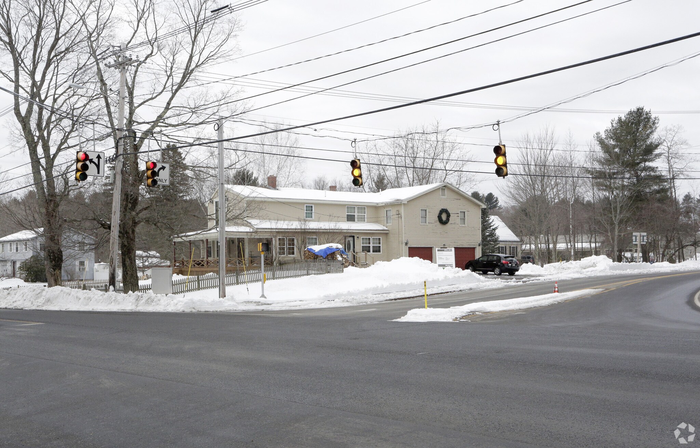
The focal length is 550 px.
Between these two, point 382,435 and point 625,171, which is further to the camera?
point 625,171

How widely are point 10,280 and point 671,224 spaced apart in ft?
225

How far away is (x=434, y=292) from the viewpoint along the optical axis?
3033 cm

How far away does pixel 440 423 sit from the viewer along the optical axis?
6094mm

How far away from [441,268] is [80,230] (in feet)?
73.0

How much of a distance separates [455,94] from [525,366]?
8570mm

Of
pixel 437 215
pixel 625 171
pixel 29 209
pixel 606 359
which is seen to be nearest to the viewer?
pixel 606 359

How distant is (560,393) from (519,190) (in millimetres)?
56973

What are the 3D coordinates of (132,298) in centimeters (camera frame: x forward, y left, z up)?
(2500, 996, -341)

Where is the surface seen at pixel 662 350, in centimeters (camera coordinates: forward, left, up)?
(1023, -585, -236)

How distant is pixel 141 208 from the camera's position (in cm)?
3027

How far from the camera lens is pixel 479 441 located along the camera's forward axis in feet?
17.9

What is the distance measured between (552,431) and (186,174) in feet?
98.2

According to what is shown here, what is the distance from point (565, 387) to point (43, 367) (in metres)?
9.10

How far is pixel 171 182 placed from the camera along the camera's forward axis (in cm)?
3341

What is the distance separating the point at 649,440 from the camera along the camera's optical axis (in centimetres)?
534

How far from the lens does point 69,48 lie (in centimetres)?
3169

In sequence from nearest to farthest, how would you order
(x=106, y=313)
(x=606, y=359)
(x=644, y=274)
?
(x=606, y=359)
(x=106, y=313)
(x=644, y=274)

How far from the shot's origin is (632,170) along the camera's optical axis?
201 feet

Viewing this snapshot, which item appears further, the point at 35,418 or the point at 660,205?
the point at 660,205

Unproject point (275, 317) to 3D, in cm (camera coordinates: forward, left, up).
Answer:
(1853, 252, -317)

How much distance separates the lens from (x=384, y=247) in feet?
158

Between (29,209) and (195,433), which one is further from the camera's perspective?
(29,209)
